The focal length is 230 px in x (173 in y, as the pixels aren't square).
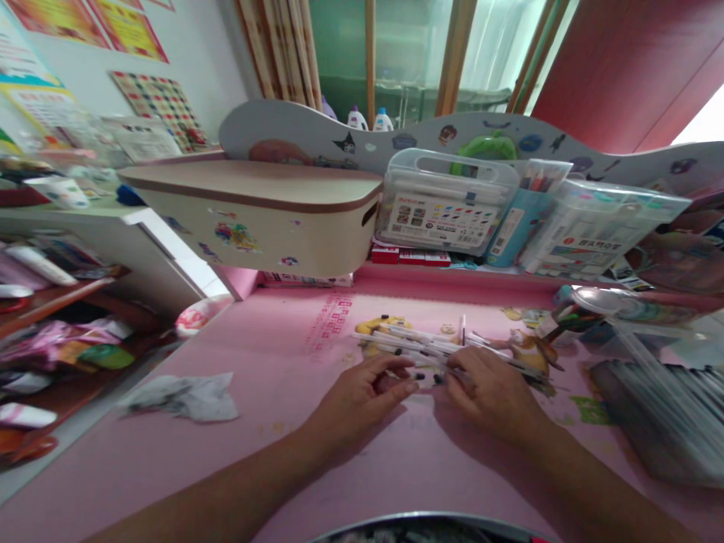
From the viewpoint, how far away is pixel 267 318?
1.473ft

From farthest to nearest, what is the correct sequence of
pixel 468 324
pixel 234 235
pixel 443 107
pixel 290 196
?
pixel 443 107 → pixel 468 324 → pixel 234 235 → pixel 290 196

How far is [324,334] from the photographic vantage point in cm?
40.9

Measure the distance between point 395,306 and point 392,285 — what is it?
7.6 centimetres

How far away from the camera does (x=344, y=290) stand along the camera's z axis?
504 millimetres

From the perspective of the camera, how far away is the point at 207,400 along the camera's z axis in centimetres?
31.8

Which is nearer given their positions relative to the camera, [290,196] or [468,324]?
[290,196]

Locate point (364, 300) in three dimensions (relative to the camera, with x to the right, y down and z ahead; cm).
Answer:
(0.8, 7.7, 47.6)

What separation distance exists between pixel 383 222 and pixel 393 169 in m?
0.088

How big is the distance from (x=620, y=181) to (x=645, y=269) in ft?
0.559

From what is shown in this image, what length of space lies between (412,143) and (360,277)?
1.126 ft

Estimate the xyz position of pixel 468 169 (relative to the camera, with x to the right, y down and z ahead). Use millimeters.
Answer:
(150, -192, 305)

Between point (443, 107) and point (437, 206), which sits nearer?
point (437, 206)

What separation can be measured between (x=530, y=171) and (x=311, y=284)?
453mm

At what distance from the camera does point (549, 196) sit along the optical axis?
24.1cm

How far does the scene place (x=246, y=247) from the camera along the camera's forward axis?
285mm

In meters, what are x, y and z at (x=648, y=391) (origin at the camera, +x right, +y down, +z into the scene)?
(0.339, 0.192, 0.221)

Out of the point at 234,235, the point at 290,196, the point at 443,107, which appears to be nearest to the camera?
the point at 290,196

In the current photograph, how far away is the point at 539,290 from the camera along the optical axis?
1.539 ft

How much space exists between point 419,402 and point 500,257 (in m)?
0.287

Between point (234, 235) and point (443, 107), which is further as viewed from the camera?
point (443, 107)

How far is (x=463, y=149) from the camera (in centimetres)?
28.8

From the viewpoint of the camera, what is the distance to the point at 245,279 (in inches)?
18.64
